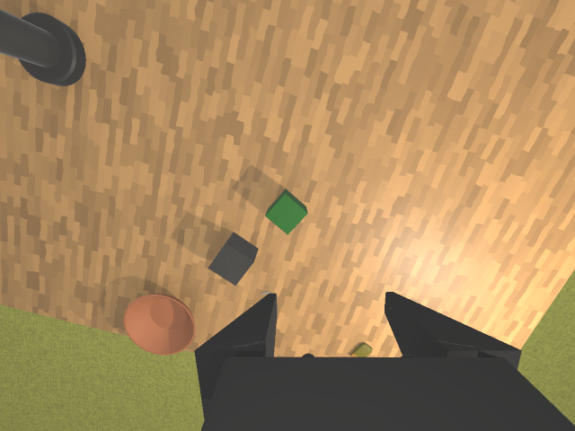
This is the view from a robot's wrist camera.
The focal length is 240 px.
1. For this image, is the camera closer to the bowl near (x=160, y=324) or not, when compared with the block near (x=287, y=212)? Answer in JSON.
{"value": false}
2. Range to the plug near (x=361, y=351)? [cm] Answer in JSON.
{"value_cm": 49.4}
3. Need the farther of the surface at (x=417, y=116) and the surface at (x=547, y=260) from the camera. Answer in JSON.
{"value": "surface at (x=547, y=260)"}
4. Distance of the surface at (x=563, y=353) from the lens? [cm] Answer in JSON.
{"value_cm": 154.7}
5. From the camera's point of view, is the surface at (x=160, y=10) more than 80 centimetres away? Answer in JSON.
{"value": false}
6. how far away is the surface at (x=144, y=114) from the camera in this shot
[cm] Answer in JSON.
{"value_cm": 38.9}
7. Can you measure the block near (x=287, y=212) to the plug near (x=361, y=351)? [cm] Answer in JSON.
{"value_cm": 33.8}
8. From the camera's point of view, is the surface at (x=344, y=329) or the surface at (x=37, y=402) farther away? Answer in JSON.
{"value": "surface at (x=37, y=402)"}
